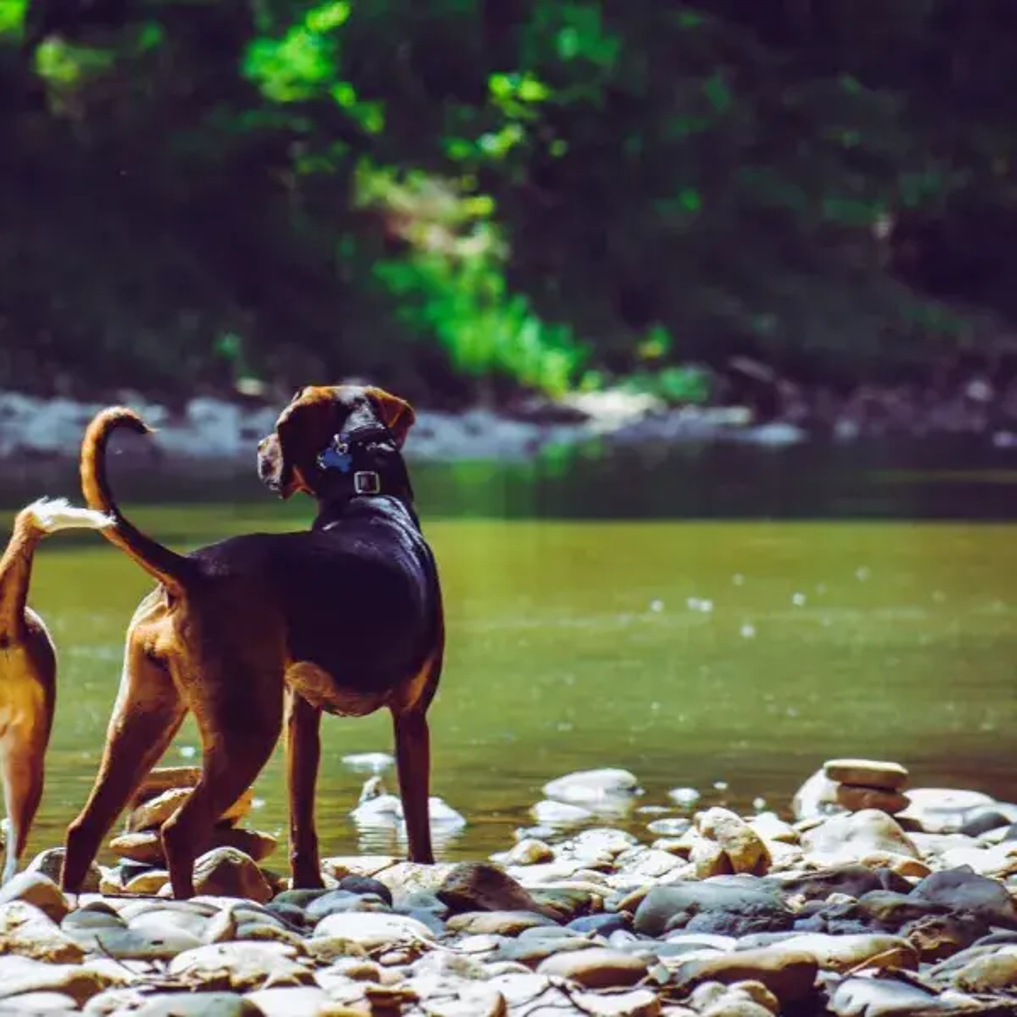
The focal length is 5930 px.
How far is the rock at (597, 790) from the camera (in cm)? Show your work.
Endpoints: (541, 790), (640, 790)
Real span ≈ 37.0 cm
Span in pixels = 640 − 541 = 99 px
Depth = focal length × real span / span in pixels = 5930 × 37.0 / 99 = 2216.3 cm
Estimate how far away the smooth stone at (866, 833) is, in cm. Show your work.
Endpoints: (800, 843), (907, 835)
Real span ≈ 35.2 cm
Span in pixels = √((907 − 800)² + (843 − 835)²) = 107 px
Depth = focal length × real span / span in pixels = 5930 × 35.2 / 107 = 1950.8 cm
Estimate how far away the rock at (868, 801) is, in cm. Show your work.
Endpoints: (835, 796), (908, 804)
Real span ≈ 26.5 cm
Span in pixels = √((908 − 835)² + (804 − 796)²) = 73 px
Depth = focal length × real span / span in pixels = 5930 × 26.5 / 73 = 2152.7 cm
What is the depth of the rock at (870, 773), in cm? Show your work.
Endpoints: (821, 769), (908, 777)
Real span ≈ 31.3 cm
Span in pixels = √((908 − 821)² + (777 − 769)²) = 87 px
Depth = focal length × real span / span in pixels = 5930 × 31.3 / 87 = 2133.4 cm
